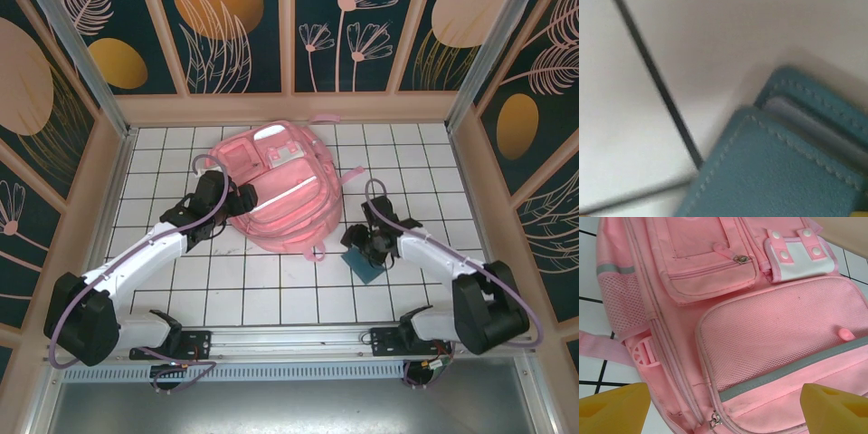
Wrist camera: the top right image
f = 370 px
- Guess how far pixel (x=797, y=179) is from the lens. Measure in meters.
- 0.107 m.
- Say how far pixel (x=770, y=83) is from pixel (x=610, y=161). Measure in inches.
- 2.8 in.
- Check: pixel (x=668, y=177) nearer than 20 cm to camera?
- Yes.
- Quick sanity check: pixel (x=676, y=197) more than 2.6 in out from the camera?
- Yes.
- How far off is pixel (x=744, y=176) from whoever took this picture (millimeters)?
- 113 mm.
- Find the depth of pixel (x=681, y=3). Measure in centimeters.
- 11.1 cm.
